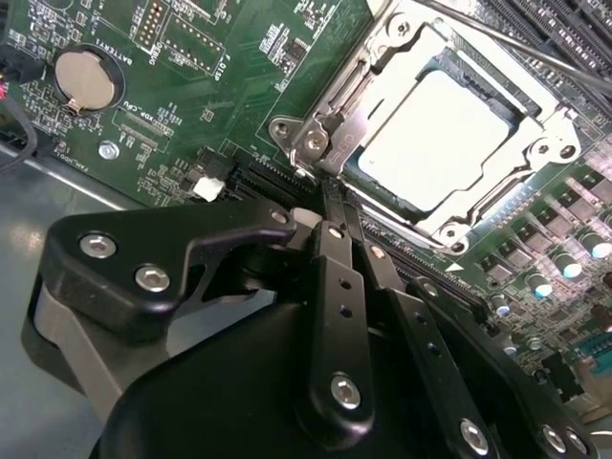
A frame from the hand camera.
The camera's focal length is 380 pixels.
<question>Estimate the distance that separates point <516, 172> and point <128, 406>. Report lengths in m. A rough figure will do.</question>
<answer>0.15 meters.</answer>
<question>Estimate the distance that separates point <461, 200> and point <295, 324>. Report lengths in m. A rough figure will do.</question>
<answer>0.10 meters.</answer>
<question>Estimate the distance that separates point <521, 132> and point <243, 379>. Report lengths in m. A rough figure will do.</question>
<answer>0.13 meters.</answer>
